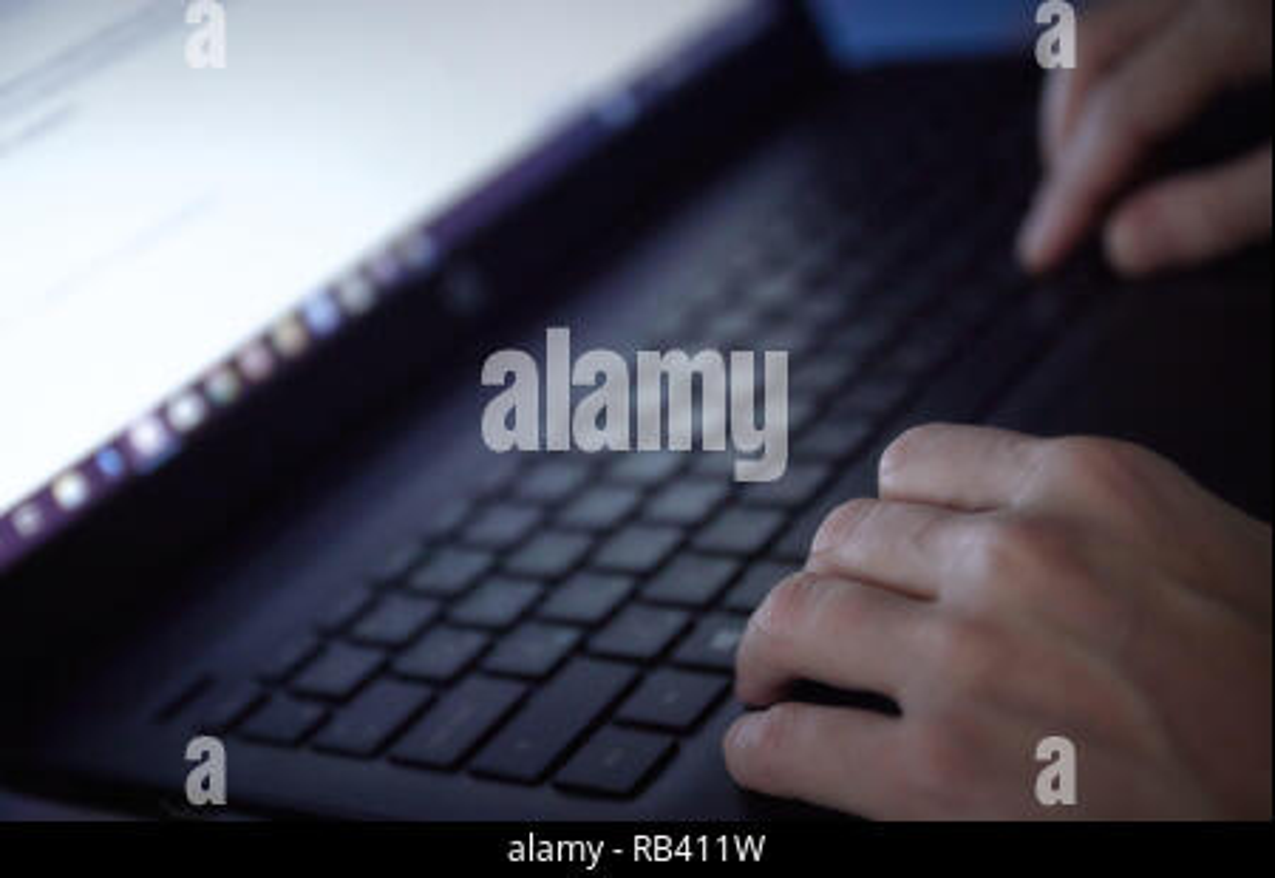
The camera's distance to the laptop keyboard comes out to 41.2 centimeters.
